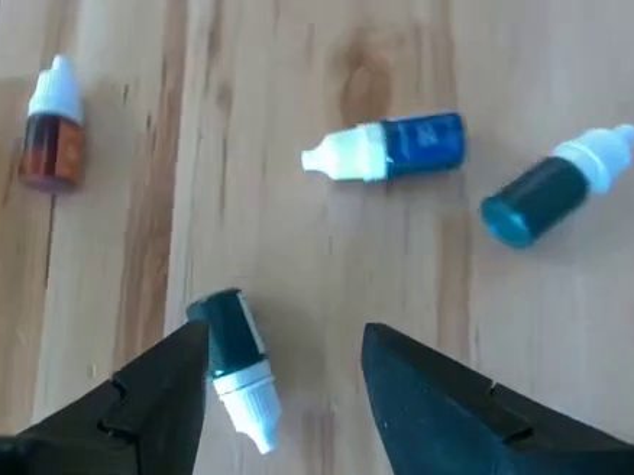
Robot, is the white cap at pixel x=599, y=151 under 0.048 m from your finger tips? No.
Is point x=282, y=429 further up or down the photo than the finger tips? Down.
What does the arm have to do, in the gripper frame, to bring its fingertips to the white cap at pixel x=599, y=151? 0.090 m right, 0.041 m up, 0.040 m forward.
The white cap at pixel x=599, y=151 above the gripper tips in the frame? Yes.
